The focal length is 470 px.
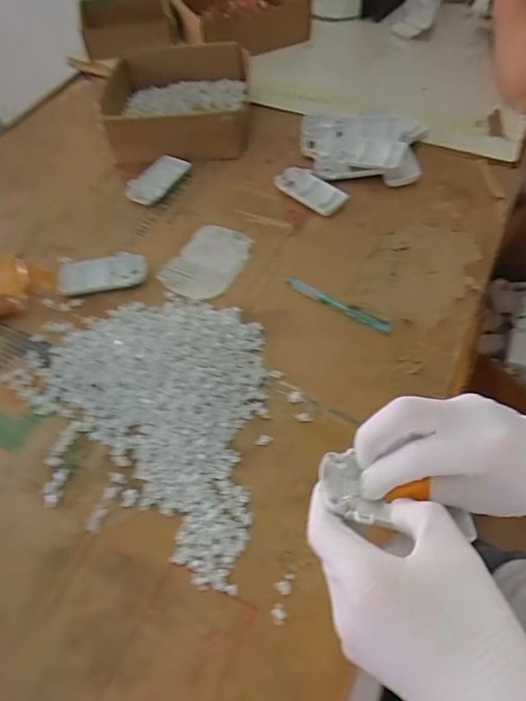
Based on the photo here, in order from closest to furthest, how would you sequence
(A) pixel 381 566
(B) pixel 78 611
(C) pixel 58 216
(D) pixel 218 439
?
(A) pixel 381 566, (B) pixel 78 611, (D) pixel 218 439, (C) pixel 58 216

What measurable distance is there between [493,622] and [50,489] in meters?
0.357

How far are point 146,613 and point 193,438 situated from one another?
5.57 inches

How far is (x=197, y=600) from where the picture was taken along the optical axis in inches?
14.44

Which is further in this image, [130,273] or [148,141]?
[148,141]

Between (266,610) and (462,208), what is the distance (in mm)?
512

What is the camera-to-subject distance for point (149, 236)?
0.589 m

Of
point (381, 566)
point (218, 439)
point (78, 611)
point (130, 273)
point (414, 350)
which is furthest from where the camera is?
point (130, 273)

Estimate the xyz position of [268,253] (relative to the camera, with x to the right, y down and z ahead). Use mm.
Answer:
(6, -115, 557)

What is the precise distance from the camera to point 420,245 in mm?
565

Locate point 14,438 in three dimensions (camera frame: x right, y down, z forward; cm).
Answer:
(-23.6, 8.3, 44.3)

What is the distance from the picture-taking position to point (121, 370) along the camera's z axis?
1.516 feet

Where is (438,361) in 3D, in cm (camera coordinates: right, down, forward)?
(17.9, 1.1, 47.4)

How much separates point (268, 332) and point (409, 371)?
0.492ft

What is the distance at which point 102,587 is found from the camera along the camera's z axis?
0.370 meters

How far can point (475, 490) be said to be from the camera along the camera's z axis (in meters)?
0.277

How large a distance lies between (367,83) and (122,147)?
45.6 centimetres

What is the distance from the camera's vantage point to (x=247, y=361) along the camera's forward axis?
1.556ft

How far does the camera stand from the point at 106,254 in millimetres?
574

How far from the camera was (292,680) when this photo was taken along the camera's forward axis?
1.107 ft

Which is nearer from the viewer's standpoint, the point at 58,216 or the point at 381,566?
the point at 381,566

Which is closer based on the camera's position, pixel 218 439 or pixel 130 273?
pixel 218 439

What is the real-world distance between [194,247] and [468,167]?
1.257 ft
